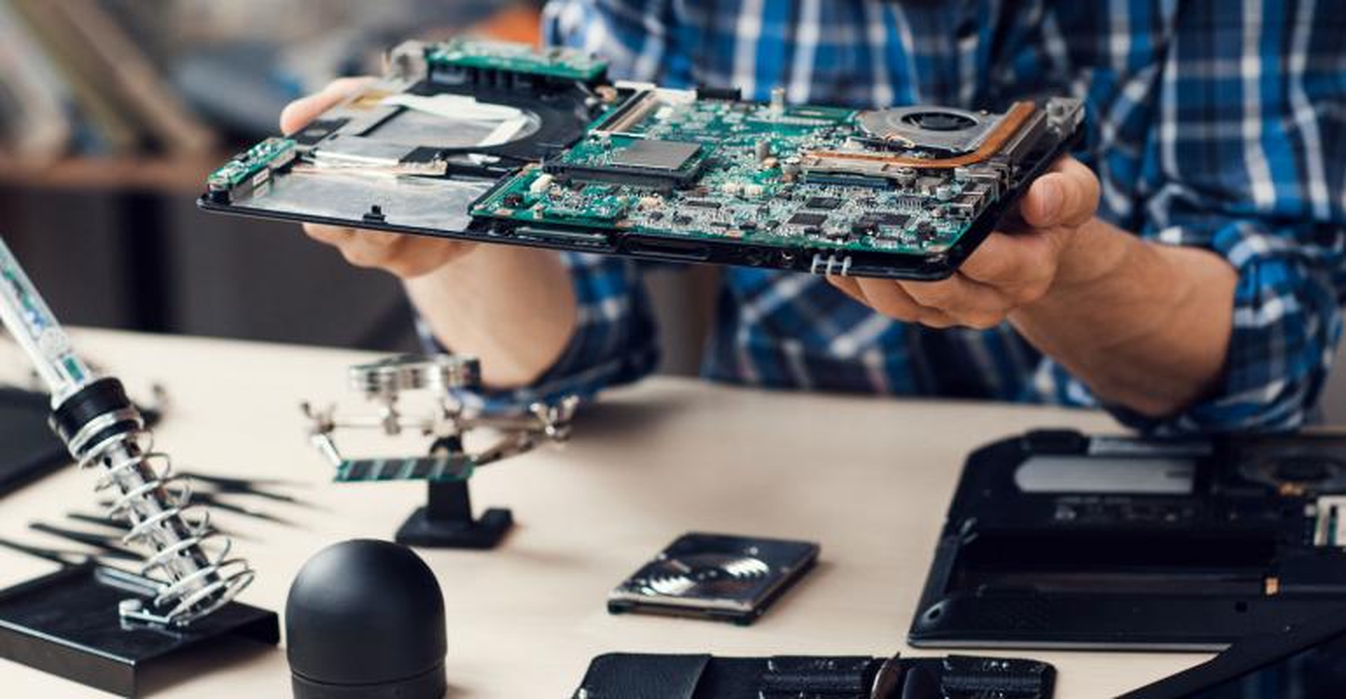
The camera is separated from pixel <32, 406> by 1.59 m.
For the spring coil near <165, 528> versus pixel <432, 306>, the deeper object is pixel <432, 306>.
As far as I can tell, pixel <224, 539> is 1.41 m from the camera.
